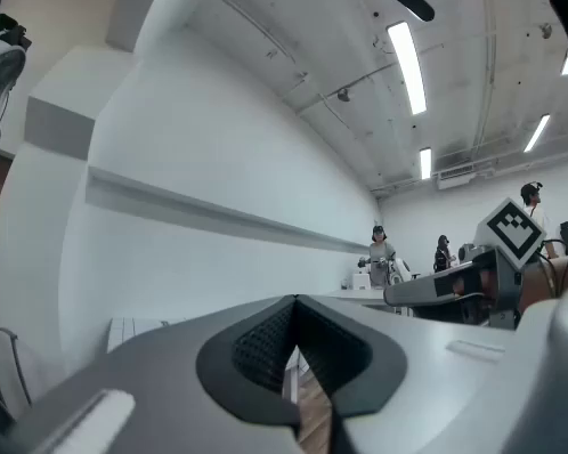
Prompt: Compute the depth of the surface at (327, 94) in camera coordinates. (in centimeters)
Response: 170.6 centimeters

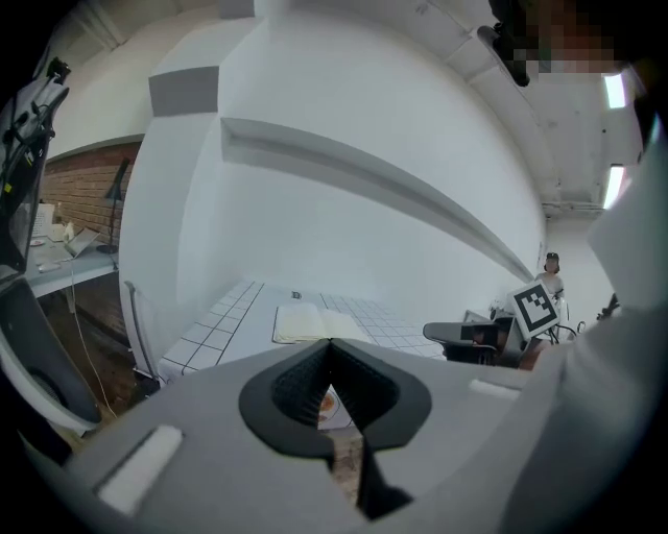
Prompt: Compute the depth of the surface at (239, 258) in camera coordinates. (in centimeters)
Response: 71.2 centimeters

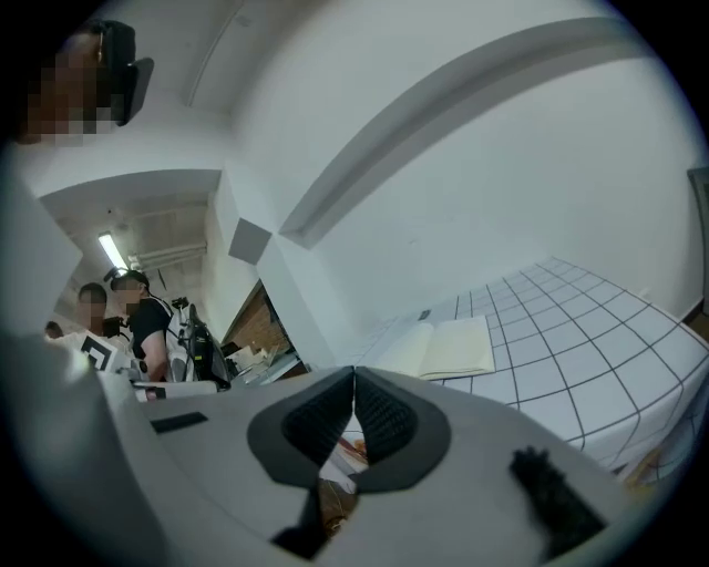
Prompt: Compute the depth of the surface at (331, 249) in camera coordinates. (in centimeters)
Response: 88.7 centimeters

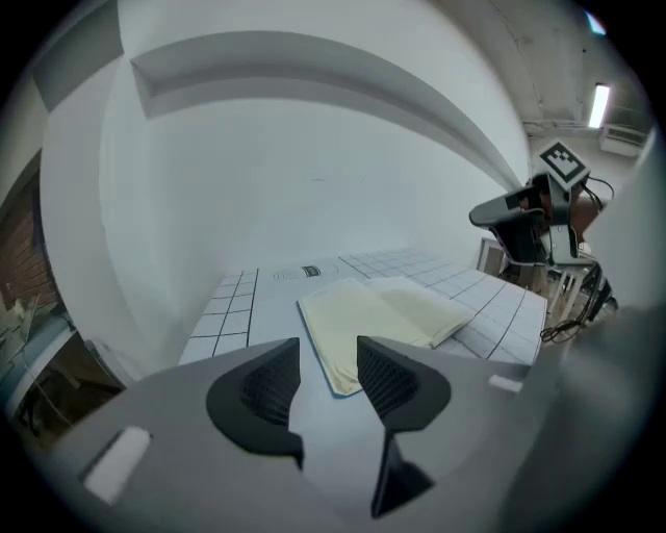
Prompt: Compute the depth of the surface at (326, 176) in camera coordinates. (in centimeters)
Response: 49.3 centimeters

